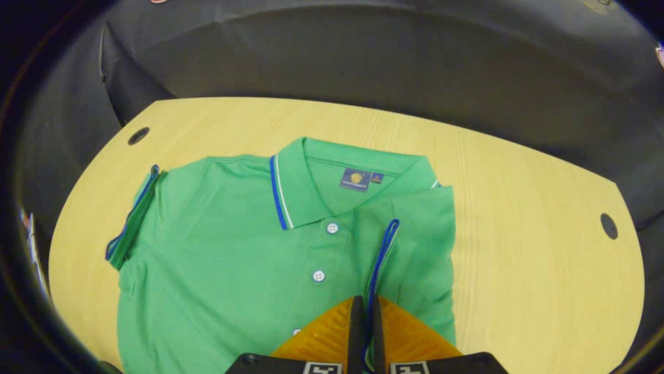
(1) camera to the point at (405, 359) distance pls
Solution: 0.067 m
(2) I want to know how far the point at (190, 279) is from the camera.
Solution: 0.164 m
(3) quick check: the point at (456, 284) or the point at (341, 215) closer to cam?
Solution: The point at (456, 284)
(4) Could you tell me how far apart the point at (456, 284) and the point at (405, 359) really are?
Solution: 0.116 m
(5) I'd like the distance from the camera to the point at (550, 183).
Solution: 0.231 m
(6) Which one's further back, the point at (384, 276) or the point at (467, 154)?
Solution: The point at (467, 154)
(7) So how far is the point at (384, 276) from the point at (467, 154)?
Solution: 0.218 m
